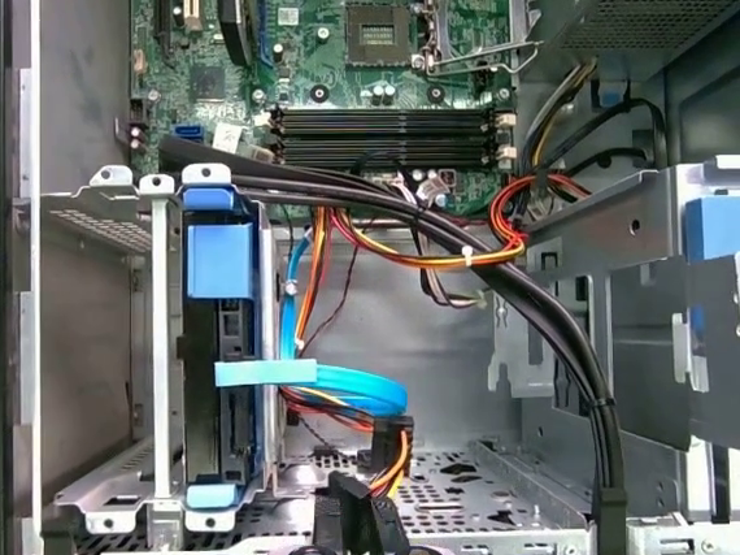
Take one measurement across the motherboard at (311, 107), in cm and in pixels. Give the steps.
Actual size ≈ 24.1 cm
Edges: (131, 107), (512, 107)
Apparent size = 512 − 131 = 381 px
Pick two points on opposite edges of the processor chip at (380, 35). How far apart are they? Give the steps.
Actual size ≈ 3.9 cm
Edges: (347, 35), (408, 35)
Apparent size = 408 − 347 = 61 px
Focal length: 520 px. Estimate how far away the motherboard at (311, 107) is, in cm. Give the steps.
Distance = focal length × actual size ÷ apparent size = 520 × 24.1 ÷ 381 = 32.9 cm
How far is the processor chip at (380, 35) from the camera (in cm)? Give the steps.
Distance = focal length × actual size ÷ apparent size = 520 × 3.9 ÷ 61 = 33.2 cm
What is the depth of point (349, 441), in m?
0.337
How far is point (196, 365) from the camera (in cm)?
18.7
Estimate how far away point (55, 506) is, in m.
0.178
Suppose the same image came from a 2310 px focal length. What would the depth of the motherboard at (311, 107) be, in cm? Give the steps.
Distance = focal length × actual size ÷ apparent size = 2310 × 24.1 ÷ 381 = 146.1 cm
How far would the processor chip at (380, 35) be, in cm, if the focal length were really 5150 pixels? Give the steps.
Distance = focal length × actual size ÷ apparent size = 5150 × 3.9 ÷ 61 = 329.3 cm
